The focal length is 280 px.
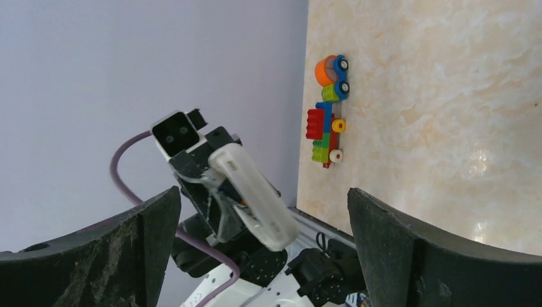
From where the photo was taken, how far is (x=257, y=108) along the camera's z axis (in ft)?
2.412

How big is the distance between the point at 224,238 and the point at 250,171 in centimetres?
13.5

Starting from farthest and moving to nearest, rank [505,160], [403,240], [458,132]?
[458,132] > [505,160] > [403,240]

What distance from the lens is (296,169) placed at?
2.668 feet

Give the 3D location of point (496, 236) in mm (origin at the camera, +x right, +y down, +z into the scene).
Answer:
(281, 102, 341)

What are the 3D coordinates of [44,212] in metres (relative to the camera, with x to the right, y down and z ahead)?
(-0.457, 0.115, 0.551)

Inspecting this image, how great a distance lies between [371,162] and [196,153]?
0.357 metres

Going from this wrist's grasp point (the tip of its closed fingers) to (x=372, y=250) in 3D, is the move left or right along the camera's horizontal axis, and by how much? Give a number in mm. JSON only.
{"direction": "right", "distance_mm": 46}

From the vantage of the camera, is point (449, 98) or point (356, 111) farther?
point (356, 111)

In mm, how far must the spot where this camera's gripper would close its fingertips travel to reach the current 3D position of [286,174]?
649

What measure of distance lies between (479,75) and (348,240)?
1.217 ft

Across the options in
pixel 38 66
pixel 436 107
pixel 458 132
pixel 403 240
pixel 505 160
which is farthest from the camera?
pixel 38 66

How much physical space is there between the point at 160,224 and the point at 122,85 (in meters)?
0.573

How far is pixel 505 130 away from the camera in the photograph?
333 mm

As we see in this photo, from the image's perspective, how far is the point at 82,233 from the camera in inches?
3.40

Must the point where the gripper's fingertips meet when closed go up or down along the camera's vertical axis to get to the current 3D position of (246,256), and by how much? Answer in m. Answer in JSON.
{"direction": "down", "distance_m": 0.106}

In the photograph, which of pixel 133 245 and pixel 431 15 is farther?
pixel 431 15

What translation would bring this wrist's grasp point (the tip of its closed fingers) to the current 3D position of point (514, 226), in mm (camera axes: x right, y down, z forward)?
(293, 63, 175)

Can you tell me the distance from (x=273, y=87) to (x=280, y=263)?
0.501 metres

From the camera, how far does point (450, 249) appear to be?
71 millimetres

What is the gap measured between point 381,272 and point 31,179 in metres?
0.671

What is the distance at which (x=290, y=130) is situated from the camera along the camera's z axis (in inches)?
30.96

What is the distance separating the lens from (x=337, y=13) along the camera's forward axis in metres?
0.612

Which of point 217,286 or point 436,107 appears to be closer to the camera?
point 217,286

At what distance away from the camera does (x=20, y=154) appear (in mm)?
525

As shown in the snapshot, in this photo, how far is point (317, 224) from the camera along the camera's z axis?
2.170ft

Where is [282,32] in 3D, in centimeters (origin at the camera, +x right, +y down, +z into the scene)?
(3.0, -33.1, 74.6)
